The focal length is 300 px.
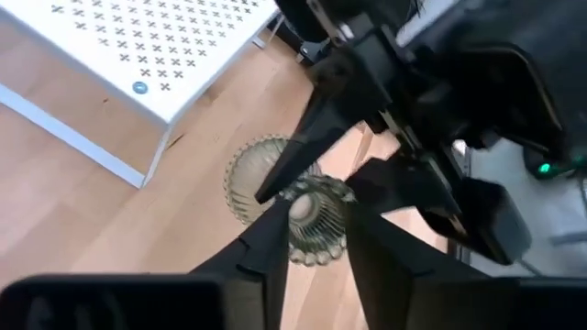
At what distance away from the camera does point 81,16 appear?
19.7cm

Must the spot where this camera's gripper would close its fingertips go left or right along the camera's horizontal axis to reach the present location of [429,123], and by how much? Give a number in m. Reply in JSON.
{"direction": "right", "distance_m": 0.057}

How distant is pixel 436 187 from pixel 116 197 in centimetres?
29.7

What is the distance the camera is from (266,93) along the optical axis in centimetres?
46.2

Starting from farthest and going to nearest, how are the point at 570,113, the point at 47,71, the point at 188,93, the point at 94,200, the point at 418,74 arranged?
1. the point at 47,71
2. the point at 94,200
3. the point at 188,93
4. the point at 418,74
5. the point at 570,113

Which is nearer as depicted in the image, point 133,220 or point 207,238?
point 133,220

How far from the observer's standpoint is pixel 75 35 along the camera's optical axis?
0.190 metres

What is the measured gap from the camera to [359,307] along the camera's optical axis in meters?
0.396

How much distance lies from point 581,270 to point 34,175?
12.469 ft

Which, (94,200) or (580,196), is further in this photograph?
(580,196)

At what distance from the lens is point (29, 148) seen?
0.283 metres

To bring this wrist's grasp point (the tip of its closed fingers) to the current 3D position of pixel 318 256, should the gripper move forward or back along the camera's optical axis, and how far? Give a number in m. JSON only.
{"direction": "forward", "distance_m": 0.031}

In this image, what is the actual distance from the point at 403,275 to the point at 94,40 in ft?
0.750

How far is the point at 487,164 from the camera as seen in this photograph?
2537 millimetres

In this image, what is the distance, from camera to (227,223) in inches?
13.82

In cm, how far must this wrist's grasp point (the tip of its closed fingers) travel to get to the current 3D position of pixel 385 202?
6.3

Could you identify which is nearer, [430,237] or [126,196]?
[126,196]

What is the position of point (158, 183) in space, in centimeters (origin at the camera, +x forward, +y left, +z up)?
(33.0, 14.9, -2.2)

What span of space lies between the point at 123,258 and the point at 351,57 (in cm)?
28.1

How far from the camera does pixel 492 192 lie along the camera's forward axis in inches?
6.19

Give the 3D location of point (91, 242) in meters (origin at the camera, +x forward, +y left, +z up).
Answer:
(0.278, 0.189, -0.074)

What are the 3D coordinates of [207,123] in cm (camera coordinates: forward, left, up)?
(39.1, 11.0, 5.3)

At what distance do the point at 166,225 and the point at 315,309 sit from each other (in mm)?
204

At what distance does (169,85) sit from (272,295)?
185 millimetres

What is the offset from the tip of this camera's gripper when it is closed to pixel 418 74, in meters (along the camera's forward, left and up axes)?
(0.028, -0.048, 0.060)

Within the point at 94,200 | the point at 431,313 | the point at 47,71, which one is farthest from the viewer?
the point at 47,71

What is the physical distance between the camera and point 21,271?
24.7 cm
